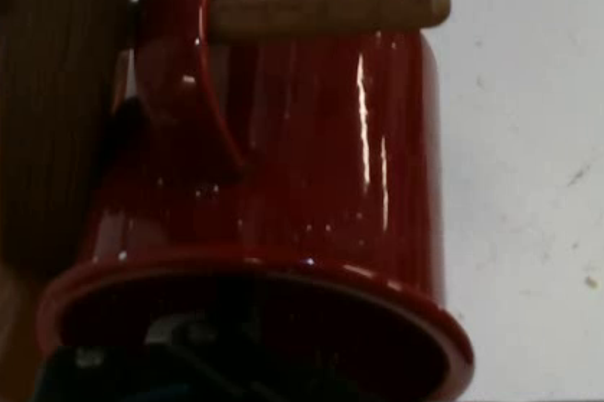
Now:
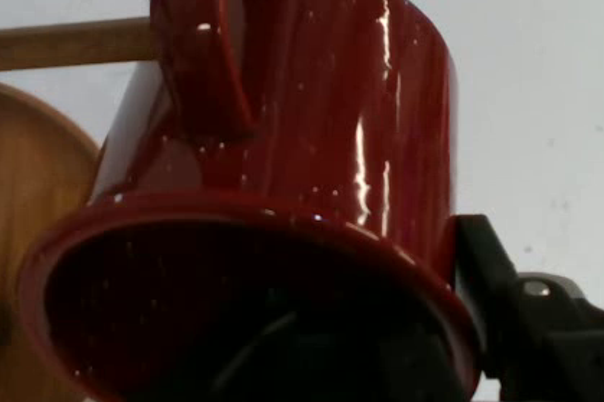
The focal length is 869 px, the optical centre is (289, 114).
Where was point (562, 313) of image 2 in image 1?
on the gripper
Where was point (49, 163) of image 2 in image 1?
hidden
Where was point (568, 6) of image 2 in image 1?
out of view
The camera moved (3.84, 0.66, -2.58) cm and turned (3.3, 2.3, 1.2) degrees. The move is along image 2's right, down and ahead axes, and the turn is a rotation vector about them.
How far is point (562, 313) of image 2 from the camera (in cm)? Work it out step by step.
In image 1: it moves with the camera, so can't triangulate
Depth ≈ 13.0 cm
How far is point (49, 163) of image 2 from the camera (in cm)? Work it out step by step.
In image 1: hidden, so can't triangulate
Depth ≈ 32.9 cm
